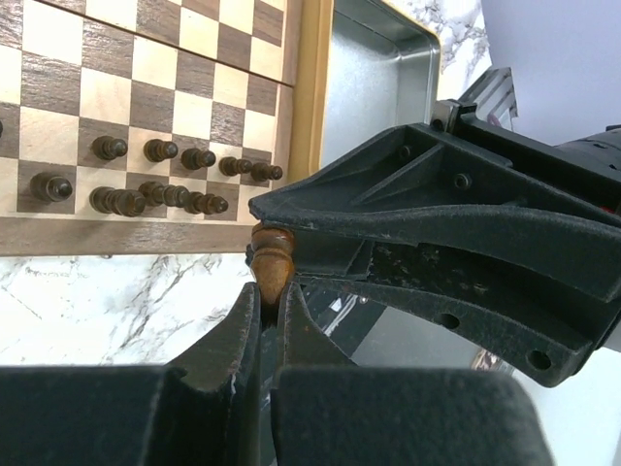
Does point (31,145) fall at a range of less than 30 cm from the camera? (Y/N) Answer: Y
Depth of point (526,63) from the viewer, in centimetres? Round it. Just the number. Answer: 70
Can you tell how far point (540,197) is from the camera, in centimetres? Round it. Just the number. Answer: 14
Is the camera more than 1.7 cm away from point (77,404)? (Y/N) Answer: Y
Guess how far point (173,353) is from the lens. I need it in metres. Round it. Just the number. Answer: 0.34
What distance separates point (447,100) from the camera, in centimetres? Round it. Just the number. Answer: 18
